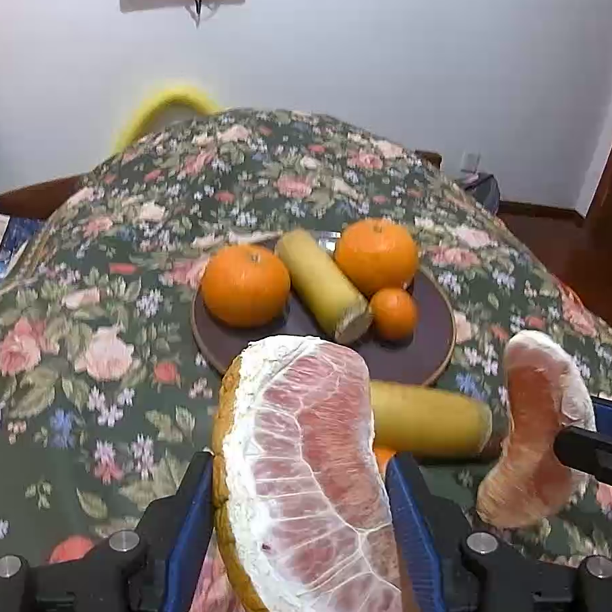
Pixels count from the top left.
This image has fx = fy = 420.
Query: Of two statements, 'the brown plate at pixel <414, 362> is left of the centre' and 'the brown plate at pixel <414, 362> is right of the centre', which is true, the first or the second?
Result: the second
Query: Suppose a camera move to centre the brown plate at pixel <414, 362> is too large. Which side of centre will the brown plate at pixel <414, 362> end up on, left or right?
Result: left
